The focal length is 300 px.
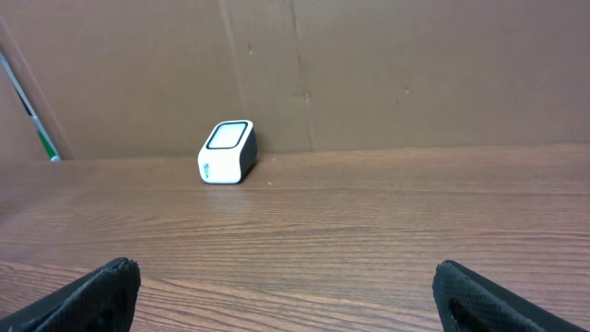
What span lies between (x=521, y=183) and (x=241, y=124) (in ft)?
1.603

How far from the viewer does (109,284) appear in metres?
0.077

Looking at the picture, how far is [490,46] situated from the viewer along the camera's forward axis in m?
0.487

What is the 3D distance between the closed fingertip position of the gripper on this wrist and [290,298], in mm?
243

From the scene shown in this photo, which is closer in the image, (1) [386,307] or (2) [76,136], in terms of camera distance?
(1) [386,307]

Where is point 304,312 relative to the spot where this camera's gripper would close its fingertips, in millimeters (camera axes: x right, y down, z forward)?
(12, 112, 202)

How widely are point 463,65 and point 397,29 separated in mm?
128

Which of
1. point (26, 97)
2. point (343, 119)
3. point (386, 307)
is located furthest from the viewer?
point (26, 97)

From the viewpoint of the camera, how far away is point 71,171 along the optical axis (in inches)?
30.96

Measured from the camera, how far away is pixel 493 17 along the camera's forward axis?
1.537 ft

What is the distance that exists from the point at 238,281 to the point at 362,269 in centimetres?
14.3

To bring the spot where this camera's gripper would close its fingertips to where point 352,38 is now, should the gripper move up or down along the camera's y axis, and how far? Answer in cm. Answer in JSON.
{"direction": "up", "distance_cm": 26.4}

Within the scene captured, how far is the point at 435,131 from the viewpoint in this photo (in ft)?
1.874

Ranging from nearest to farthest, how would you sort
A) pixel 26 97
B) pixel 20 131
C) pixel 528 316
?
pixel 528 316, pixel 26 97, pixel 20 131

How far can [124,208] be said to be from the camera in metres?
0.551

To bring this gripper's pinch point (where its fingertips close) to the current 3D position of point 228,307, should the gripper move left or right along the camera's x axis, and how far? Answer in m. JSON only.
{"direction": "left", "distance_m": 0.068}

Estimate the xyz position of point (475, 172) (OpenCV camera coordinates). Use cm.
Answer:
(29.5, 1.3, 47.9)

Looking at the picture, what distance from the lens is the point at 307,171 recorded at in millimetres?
574

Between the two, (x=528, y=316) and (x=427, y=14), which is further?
(x=427, y=14)

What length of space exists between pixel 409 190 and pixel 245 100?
0.388 metres

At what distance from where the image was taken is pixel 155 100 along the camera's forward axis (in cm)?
73.4

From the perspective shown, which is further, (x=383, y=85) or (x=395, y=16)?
(x=383, y=85)

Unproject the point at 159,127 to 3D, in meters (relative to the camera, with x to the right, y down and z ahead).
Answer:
(-0.344, -0.095, 0.769)

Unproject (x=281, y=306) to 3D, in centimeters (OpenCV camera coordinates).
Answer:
(-1.1, 14.6, 30.6)

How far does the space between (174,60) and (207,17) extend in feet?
0.432

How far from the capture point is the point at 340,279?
1.072 feet

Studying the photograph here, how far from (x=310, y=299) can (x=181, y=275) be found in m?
0.169
